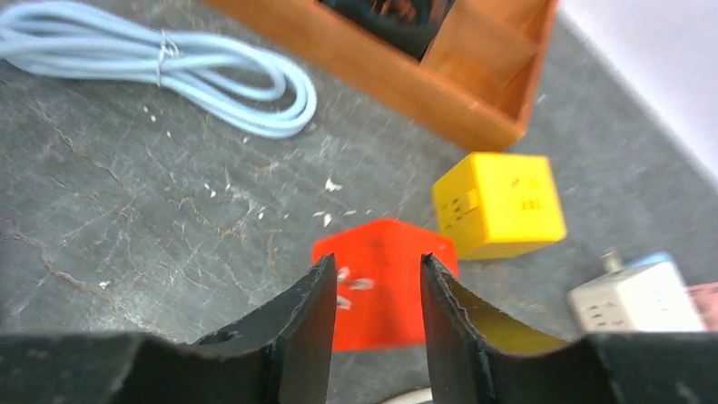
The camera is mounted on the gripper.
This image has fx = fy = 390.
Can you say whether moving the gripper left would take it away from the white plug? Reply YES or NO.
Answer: YES
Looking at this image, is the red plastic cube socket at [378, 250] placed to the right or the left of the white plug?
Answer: left
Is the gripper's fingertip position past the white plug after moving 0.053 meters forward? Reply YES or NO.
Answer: YES
